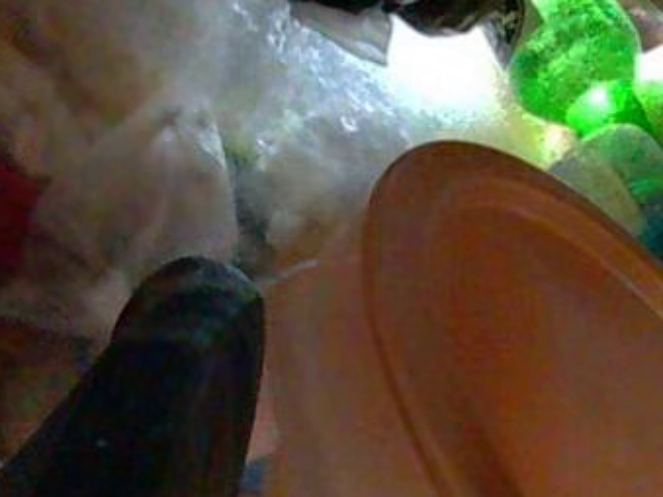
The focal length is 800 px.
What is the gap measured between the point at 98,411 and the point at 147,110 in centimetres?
29.4

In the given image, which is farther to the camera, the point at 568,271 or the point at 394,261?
the point at 568,271

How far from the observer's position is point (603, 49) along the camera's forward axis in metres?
0.380

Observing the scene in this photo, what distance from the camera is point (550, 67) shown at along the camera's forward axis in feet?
1.271

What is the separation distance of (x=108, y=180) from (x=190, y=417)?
0.930 ft

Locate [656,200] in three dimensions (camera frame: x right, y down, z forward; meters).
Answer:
(0.134, -0.020, 0.314)

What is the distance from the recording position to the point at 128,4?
35.2cm

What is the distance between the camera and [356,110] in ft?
1.402

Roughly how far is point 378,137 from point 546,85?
0.092 m

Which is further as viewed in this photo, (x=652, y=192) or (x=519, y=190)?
(x=652, y=192)

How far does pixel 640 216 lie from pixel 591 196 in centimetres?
2.3

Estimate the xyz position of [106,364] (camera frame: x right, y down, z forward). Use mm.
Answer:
(-21, 11, 75)

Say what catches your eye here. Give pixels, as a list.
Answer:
- orange container (513, 441)

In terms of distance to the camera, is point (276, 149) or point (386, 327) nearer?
point (386, 327)

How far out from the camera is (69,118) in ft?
1.127

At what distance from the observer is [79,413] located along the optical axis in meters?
0.069

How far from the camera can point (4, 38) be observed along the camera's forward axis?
0.331 meters

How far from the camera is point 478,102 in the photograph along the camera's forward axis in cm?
42.3
